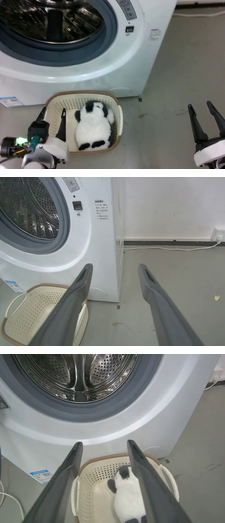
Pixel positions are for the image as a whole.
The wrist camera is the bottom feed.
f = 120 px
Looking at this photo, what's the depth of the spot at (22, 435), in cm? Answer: Estimated at 28.6 cm.
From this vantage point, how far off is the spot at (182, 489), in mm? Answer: It's 492 mm away.
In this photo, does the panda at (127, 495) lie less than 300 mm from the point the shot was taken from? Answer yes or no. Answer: no
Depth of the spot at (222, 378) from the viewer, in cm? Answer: It's 95.9 cm away.
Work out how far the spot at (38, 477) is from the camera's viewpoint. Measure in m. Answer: The camera is 0.450 m from the spot at (38, 477).
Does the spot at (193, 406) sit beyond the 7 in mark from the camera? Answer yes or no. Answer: yes
